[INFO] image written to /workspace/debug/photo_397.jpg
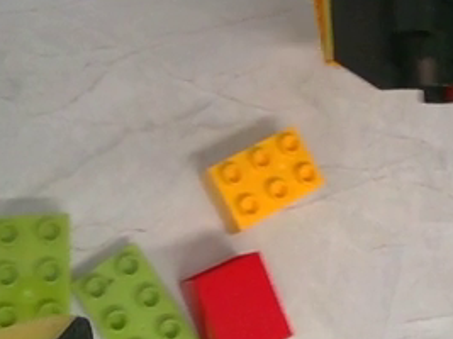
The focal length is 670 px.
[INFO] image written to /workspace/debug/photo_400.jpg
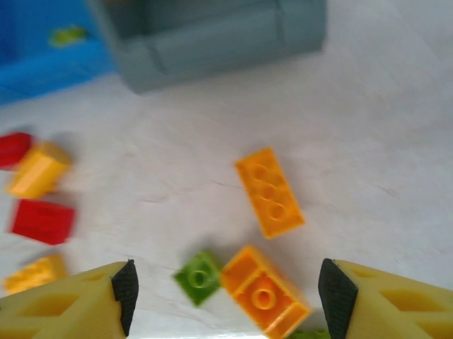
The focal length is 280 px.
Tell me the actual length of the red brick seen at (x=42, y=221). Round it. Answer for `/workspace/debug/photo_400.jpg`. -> about 5 cm
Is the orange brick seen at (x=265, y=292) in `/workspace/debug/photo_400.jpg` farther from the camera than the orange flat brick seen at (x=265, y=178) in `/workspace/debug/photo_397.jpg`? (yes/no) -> no
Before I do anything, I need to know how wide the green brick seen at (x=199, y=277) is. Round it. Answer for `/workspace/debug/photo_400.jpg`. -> about 3 cm
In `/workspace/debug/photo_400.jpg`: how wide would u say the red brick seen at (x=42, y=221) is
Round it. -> about 3 cm
